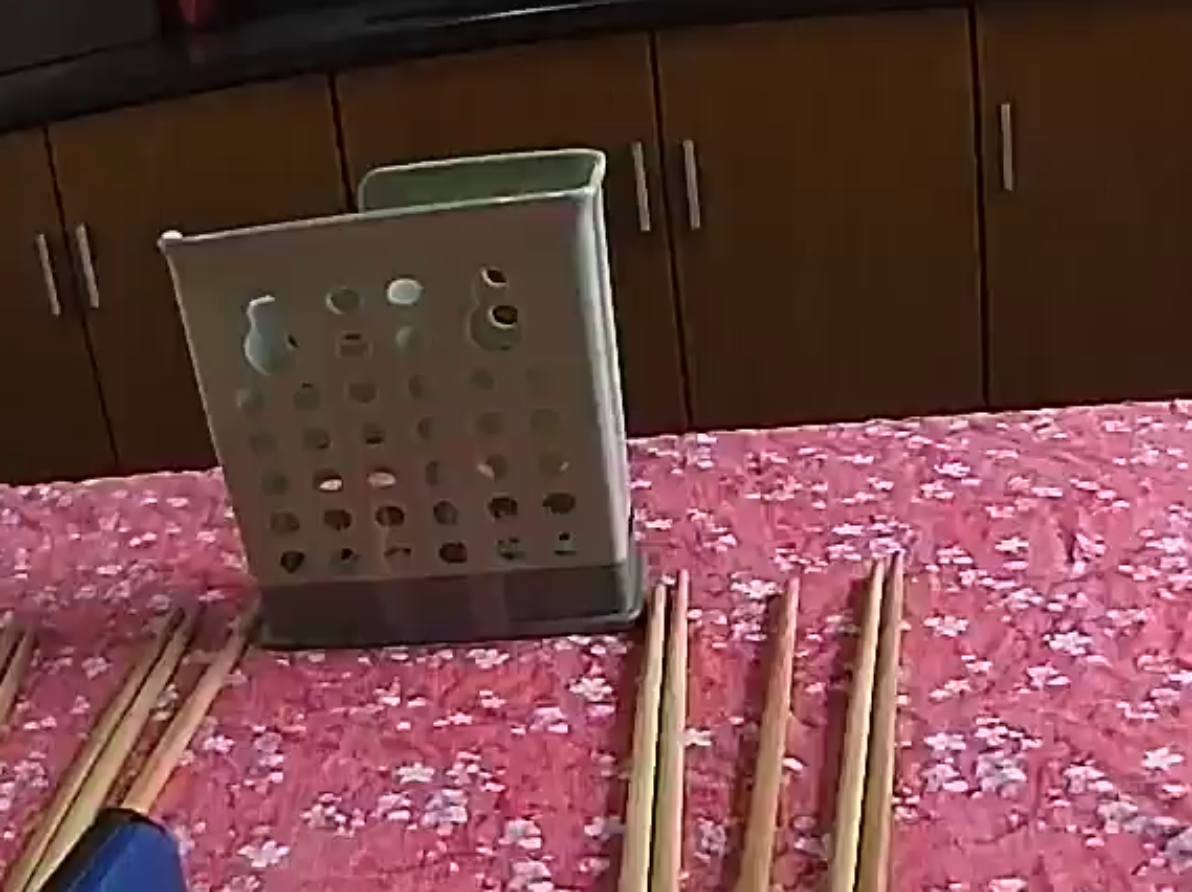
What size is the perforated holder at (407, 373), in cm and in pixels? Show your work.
True span ~ 15.6 cm
Edge pixels: (381, 171), (424, 640)
Apparent span = sqrt((424 - 381)**2 + (640 - 171)**2) = 471 px
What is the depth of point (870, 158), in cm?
152.4
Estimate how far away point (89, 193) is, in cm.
145.5
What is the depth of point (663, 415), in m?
1.63
